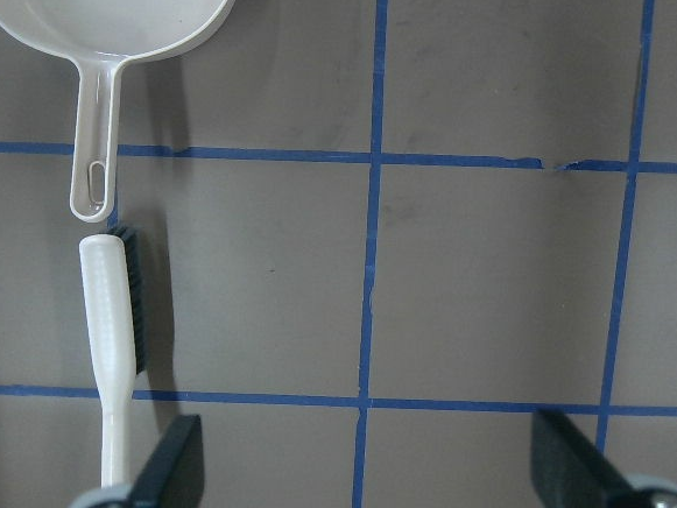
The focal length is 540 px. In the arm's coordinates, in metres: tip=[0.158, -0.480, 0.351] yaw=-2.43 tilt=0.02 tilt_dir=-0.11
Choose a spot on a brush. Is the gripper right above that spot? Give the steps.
Brush: at (110, 268)
Where the gripper would land: (343, 260)
Error right in the image ≈ -0.201 m
Error up in the image ≈ 0.004 m
Image right, in the arm's axes = (cos(yaw), sin(yaw)) = (cos(-2.43), sin(-2.43)) = (-0.757, -0.653)
Image up, in the arm's axes = (-sin(yaw), cos(yaw)) = (0.653, -0.757)
Move = error right * image right + error up * image up = -0.201 * (-0.757, -0.653) + 0.004 * (0.653, -0.757) = (0.155, 0.128) m
Goal = tip + move = (0.158, -0.480) + (0.155, 0.128) = (0.313, -0.352) m
Distance to move = sqrt(0.155^2 + 0.128^2) = 0.201 m
Lined up (within 0.02 m)? 0.201 >= 0.02, so no
